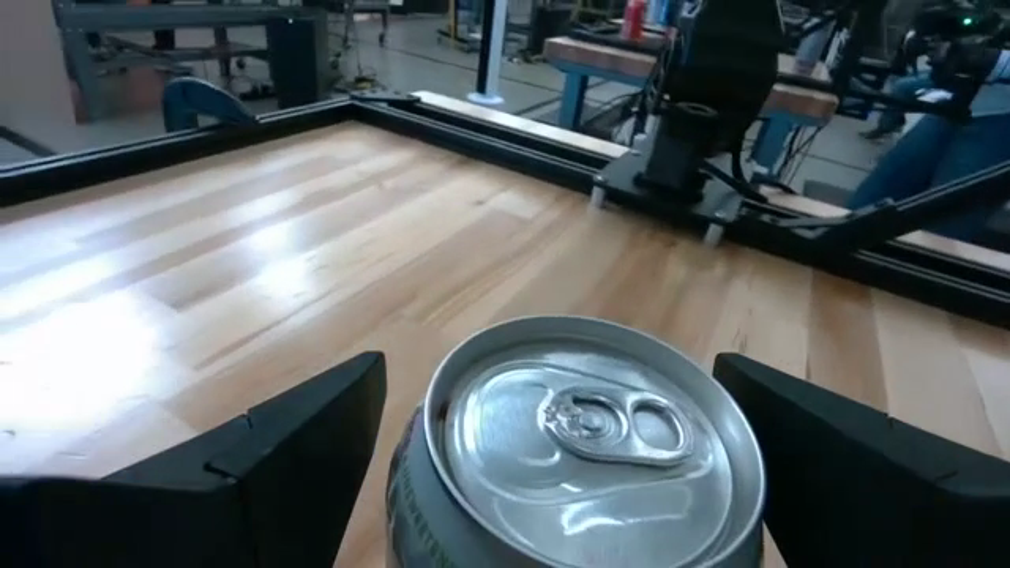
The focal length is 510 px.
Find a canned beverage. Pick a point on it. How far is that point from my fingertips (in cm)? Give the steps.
Where the fingertips would meet: at (555, 377), depth ~ 11.0 cm
Canned beverage: at (576, 458), depth ~ 8.1 cm
Forward = object depth - fingertip depth = 8.1 - 11.0 = -2.9 cm
Right of the fingertips ~ 0.1 cm
Down from the fingertips ~ 0.8 cm
Distance = sqrt(forward**2 + right**2 + down**2) = sqrt((-2.9)**2 + 0.1**2 + 0.8**2) = 3.0 cm
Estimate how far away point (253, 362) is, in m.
0.252
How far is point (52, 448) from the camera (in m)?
0.199
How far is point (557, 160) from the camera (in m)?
0.513
